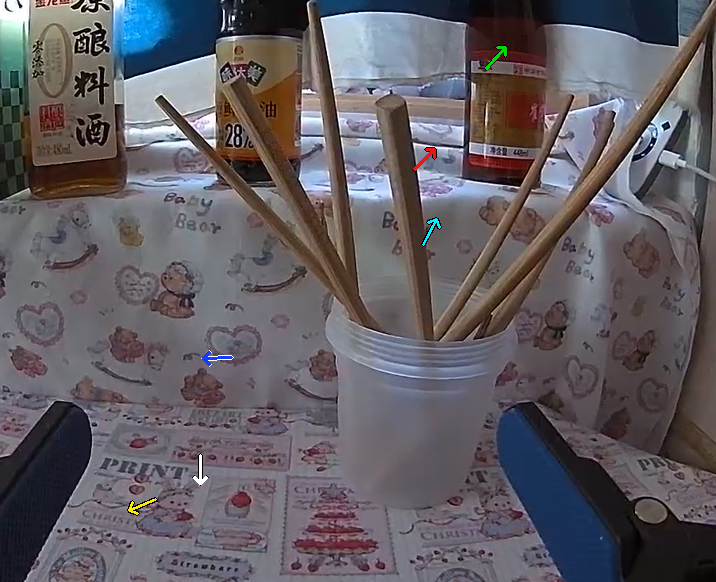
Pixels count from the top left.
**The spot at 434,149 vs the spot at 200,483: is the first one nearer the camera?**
No.

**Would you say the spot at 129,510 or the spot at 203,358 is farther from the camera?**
The spot at 203,358.

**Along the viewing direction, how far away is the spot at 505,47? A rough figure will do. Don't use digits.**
Three hundred eight millimetres.

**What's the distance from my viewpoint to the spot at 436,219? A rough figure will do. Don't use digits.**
Three hundred millimetres.

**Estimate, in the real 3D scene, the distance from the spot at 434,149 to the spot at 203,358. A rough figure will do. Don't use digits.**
Two hundred fifty-two millimetres.

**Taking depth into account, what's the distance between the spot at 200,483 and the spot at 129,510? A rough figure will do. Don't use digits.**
Forty-four millimetres.

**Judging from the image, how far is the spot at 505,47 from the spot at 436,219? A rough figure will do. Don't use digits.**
One hundred forty-two millimetres.

